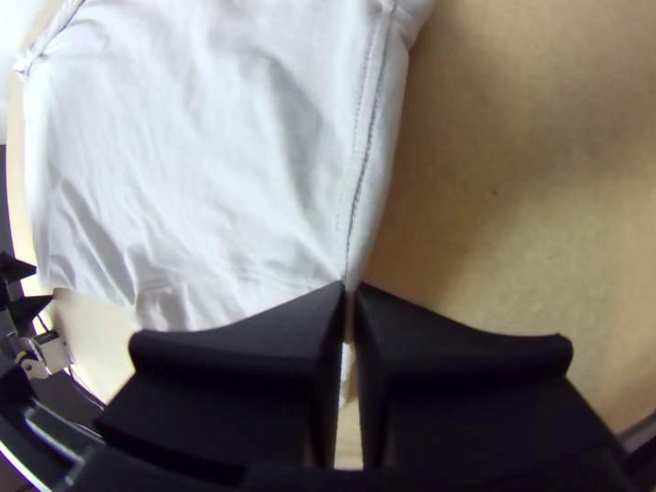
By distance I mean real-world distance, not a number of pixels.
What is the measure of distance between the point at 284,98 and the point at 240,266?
0.105 meters

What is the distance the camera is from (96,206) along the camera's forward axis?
0.819 feet

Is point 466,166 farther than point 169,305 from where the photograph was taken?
No

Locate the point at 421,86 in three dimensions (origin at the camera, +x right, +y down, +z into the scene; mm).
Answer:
(46, -78, 135)

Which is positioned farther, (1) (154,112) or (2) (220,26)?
(1) (154,112)

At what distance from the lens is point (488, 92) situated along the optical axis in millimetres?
125

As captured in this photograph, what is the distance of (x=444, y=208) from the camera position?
14.7 cm

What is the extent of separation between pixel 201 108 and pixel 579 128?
0.226 meters

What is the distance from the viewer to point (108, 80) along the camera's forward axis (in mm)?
214

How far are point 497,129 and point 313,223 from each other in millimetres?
107

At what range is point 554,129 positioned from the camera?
11.7 centimetres

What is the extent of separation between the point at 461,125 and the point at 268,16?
0.133 metres

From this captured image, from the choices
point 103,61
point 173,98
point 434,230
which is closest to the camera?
point 434,230

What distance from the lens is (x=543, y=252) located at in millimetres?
134

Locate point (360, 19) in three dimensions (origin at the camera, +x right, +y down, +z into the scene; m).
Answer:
(0.015, -0.114, 0.128)

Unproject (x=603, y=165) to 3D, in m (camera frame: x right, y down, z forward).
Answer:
(0.142, -0.037, 0.111)

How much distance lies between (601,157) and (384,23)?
0.133m

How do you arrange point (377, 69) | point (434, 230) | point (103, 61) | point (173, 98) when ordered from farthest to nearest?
1. point (103, 61)
2. point (173, 98)
3. point (434, 230)
4. point (377, 69)

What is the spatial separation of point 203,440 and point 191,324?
21.3 cm

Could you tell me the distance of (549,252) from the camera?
0.133m

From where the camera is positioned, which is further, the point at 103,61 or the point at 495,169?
the point at 103,61

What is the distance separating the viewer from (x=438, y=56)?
0.128 meters

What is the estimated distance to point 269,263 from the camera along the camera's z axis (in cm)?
18.5
